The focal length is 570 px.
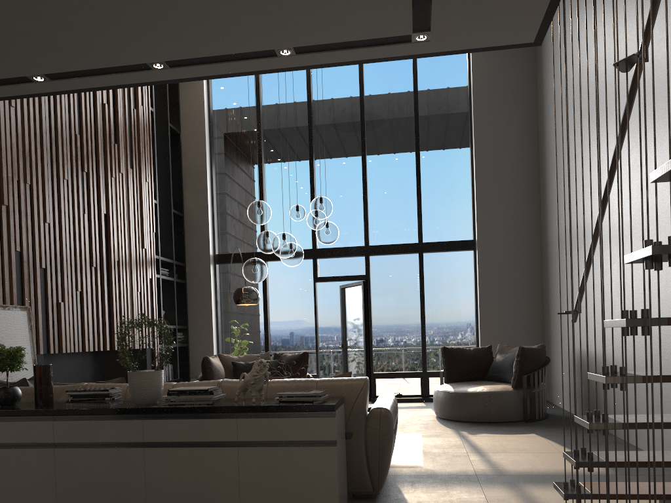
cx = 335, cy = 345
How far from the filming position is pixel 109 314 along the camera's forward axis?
6790 millimetres

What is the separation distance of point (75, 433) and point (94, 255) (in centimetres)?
358

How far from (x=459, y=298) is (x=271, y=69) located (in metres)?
6.31

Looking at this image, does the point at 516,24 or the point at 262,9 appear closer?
the point at 262,9

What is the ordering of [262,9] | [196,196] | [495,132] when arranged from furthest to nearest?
[196,196]
[495,132]
[262,9]

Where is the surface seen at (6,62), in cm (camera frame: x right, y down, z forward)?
(-181, -155, 315)

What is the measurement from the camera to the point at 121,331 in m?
3.56

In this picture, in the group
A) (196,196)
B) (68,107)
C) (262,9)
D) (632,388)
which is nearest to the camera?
(262,9)

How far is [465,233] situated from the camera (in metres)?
9.10

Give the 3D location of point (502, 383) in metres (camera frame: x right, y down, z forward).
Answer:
(2.11, 0.49, 7.24)

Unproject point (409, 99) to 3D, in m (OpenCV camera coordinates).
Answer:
(1.19, -3.92, 9.18)

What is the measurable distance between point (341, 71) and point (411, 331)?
4.38 meters

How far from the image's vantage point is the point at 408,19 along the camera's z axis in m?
2.86

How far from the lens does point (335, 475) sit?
10.6 ft

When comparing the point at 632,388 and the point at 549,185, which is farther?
the point at 549,185

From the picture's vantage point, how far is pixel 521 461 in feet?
15.5

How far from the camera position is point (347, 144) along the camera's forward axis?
9.34m

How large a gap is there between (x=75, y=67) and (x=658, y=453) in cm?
375

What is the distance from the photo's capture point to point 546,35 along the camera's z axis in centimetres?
796

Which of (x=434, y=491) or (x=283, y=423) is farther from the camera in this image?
(x=434, y=491)

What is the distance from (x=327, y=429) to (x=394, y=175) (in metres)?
6.89

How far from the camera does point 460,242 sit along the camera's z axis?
355 inches

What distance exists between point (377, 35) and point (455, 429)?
14.3 feet
